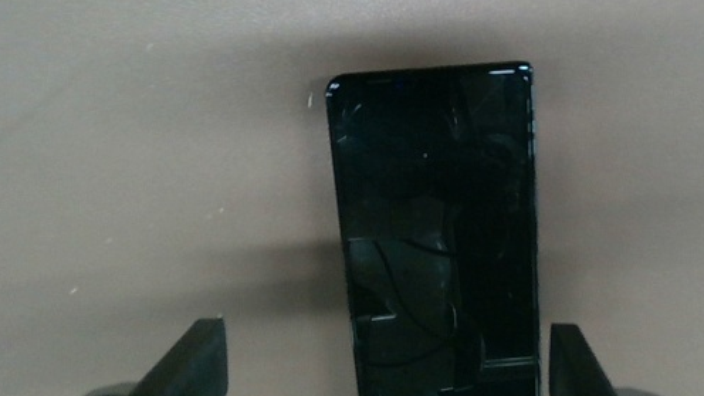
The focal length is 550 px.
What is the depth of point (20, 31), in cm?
18.0
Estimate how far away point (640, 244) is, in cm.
21.0
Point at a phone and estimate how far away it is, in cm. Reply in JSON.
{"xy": [433, 146], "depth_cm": 18.6}
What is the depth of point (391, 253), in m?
0.19
